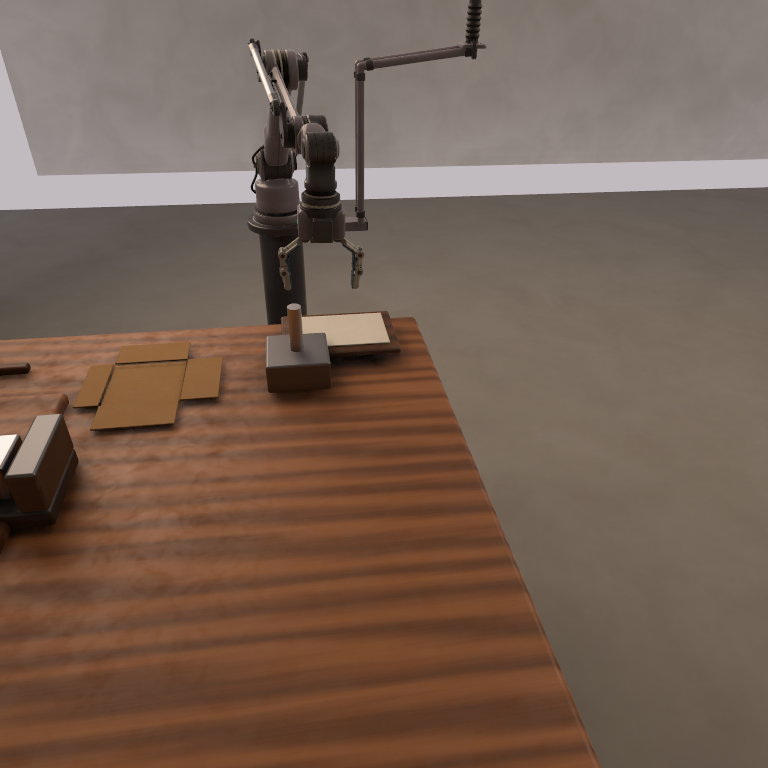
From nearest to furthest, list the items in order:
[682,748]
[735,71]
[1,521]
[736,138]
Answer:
1. [1,521]
2. [682,748]
3. [735,71]
4. [736,138]

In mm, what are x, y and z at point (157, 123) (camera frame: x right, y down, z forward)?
(-1808, -2080, 4843)

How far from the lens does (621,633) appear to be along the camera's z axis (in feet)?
5.298

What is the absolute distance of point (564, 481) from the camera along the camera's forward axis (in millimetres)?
2092

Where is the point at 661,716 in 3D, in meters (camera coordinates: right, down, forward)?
(0.657, 0.787, 1.437)

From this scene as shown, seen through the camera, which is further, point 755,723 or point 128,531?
point 755,723

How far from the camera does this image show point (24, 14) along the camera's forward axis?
4.318 m

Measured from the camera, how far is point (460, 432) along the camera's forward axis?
3.495 feet

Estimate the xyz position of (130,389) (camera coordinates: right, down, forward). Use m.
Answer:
(-0.476, 0.010, 1.140)

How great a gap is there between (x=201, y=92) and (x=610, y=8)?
3.342 m

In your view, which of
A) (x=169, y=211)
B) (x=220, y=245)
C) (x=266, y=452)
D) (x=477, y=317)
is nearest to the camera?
(x=266, y=452)

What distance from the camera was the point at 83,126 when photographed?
15.662 feet

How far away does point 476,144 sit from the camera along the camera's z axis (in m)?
5.328

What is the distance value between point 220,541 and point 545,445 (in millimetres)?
1624

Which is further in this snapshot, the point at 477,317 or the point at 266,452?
the point at 477,317

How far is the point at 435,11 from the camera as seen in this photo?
15.437ft

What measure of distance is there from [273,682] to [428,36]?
515.9 centimetres

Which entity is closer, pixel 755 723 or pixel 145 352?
pixel 145 352

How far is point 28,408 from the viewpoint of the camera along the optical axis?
3.487 feet

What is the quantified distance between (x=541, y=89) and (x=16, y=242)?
4201 millimetres

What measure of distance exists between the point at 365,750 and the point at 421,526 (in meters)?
0.316

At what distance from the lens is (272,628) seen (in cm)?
74.2

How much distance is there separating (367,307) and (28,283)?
185.2 centimetres
